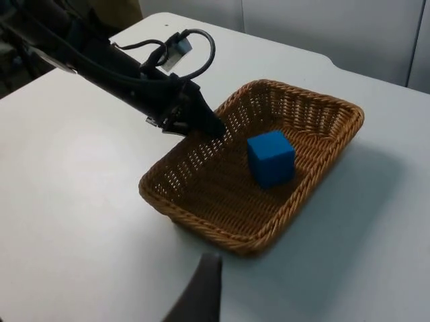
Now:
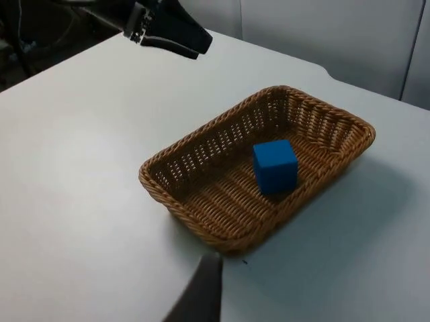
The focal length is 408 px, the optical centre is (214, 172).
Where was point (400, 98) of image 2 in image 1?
[407, 84]
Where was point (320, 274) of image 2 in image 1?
[331, 264]
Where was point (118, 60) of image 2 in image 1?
hidden
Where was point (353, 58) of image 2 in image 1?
[357, 45]
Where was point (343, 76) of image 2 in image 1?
[348, 64]
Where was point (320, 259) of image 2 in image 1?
[330, 250]
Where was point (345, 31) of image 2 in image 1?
[348, 18]
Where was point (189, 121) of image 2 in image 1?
hidden
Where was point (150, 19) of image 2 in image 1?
moved
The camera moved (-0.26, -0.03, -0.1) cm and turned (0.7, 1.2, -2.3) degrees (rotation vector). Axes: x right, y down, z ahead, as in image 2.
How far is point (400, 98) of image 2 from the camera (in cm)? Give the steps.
Same point in image 1: (407, 84)
Lens distortion: small
Corrected for the turn = (407, 84) rotated by (-0.7, -1.2, 2.3) degrees = (399, 98)
Disparity in x = 399 - 400 = -1 px, too small to triangulate
Depth ≈ 80.4 cm
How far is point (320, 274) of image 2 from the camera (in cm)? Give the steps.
Same point in image 1: (331, 264)
Lens distortion: small
Corrected for the turn = (331, 264) rotated by (-0.7, -1.2, 2.3) degrees = (318, 273)
Disparity in x = 318 - 320 = -2 px, too small to triangulate
Depth ≈ 47.6 cm
